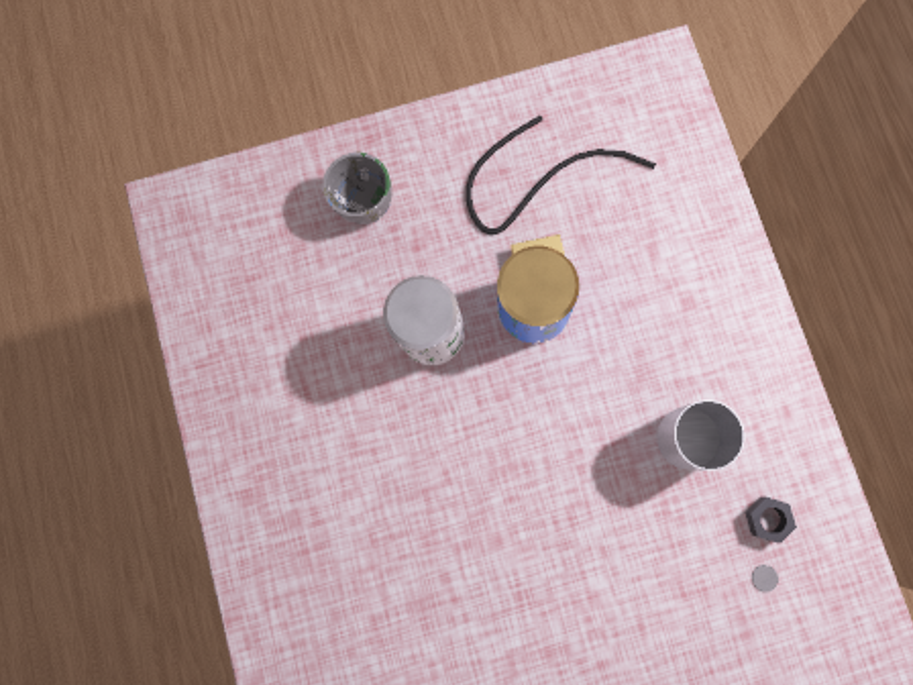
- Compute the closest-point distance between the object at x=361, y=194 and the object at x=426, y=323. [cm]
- 9.2 centimeters
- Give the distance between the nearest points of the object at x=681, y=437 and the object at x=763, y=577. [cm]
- 10.6 centimeters
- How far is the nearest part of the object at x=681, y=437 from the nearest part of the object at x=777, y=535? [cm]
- 5.7 centimeters
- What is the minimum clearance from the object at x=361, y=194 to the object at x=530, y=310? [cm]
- 14.0 centimeters
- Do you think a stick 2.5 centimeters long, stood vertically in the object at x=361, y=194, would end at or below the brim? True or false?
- true
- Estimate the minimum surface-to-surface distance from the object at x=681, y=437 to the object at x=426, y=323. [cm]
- 21.2 centimeters
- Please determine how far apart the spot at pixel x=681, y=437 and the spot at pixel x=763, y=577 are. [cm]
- 15.2 centimeters
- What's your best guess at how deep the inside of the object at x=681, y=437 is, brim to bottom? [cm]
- 8.2 centimeters
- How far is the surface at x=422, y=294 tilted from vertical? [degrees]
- 90 deg
